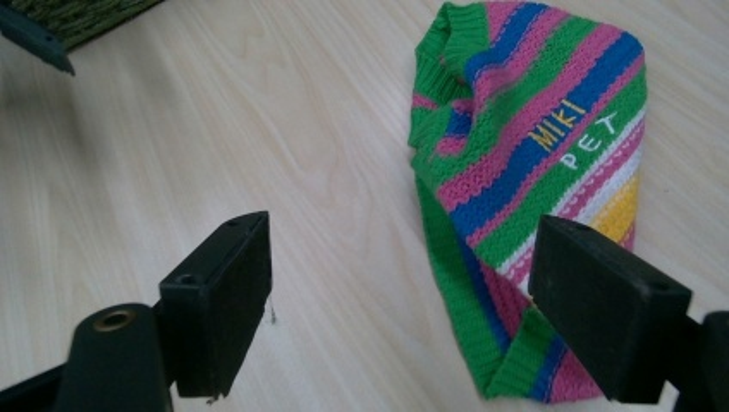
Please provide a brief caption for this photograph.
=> Robotic gripper above a striped knit garment
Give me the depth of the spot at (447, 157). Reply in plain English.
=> 17.8cm or so.
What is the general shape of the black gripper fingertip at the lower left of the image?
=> The fingertip is block-like, with flat faces and angular edges.
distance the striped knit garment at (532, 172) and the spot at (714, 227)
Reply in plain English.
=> I'd say 9.8cm.
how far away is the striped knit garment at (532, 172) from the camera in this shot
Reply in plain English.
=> The striped knit garment at (532, 172) sits about 18.7cm away.
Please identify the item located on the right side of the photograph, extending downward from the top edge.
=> It is a multicoloured striped knitted garment with lettering on it.
